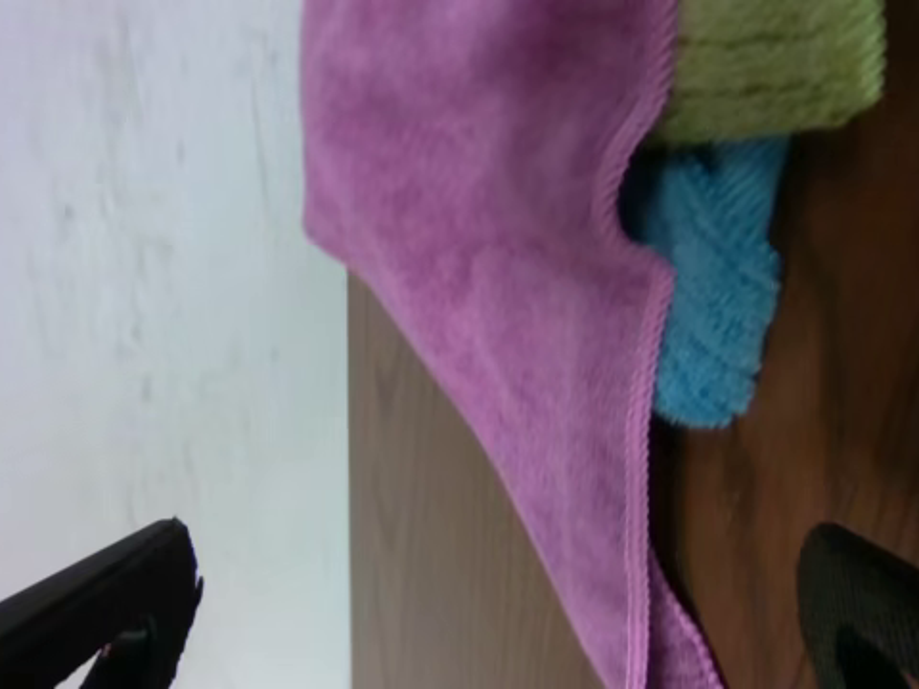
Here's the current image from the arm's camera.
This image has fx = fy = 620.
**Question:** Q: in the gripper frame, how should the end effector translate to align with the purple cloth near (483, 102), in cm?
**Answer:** The move is 0.2 cm to the left and 6.2 cm up.

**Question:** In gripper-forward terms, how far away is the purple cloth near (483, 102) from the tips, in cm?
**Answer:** The purple cloth near (483, 102) is 8.5 cm ahead.

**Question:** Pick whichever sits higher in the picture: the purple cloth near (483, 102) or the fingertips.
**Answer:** In the picture, the purple cloth near (483, 102) appears higher than the fingertips.

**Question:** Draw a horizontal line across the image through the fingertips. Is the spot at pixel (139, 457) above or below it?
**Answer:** The spot at pixel (139, 457) appears above the fingertips in the image.

